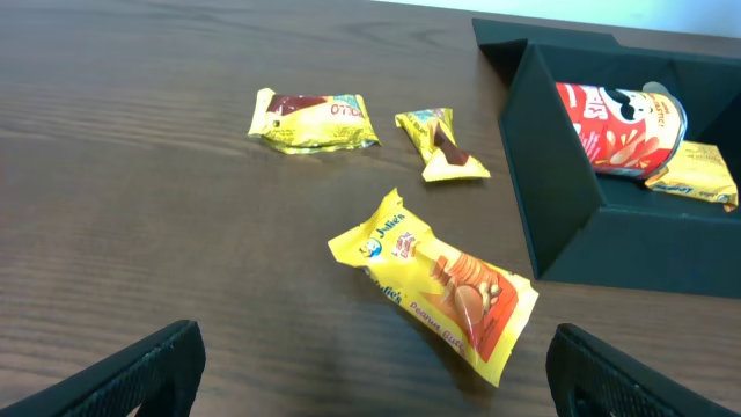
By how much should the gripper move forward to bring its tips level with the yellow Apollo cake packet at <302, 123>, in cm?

22.7

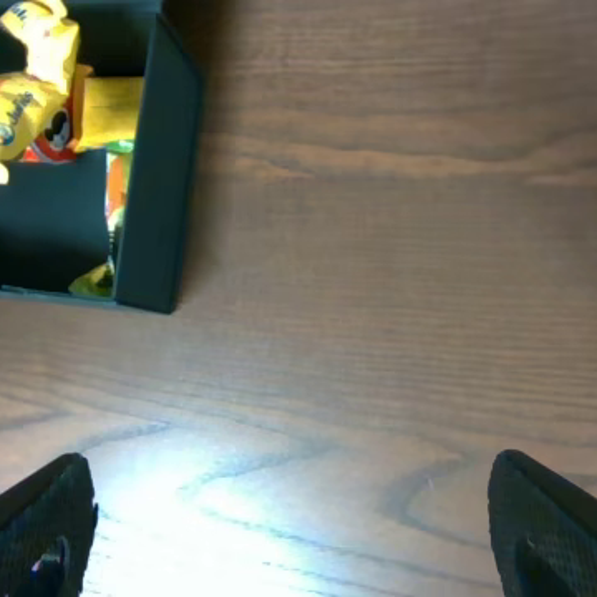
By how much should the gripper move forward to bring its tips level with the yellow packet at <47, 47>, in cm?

24.7

